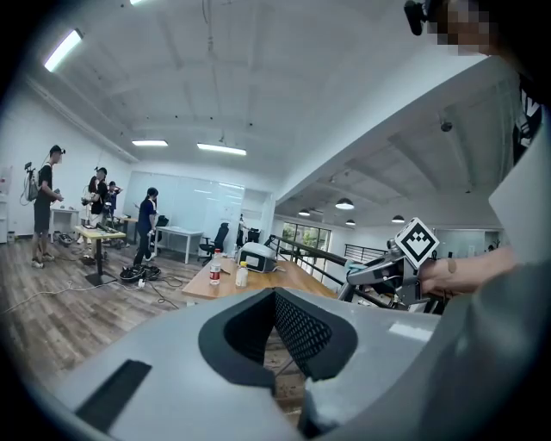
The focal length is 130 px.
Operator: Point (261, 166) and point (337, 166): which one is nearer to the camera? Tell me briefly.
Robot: Point (337, 166), by the look of it.
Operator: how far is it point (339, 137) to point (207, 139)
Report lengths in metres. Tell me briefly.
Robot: About 3.88m, straight-line.
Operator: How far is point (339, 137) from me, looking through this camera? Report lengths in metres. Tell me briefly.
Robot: Somewhere near 1.33m.
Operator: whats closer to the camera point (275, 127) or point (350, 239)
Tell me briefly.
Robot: point (275, 127)
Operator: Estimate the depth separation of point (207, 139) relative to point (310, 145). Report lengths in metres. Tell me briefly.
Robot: About 1.20m further away.
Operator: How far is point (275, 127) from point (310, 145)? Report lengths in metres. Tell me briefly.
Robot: About 1.50m, straight-line.
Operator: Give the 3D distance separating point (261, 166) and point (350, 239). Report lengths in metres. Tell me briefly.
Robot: Estimated: 7.55m.
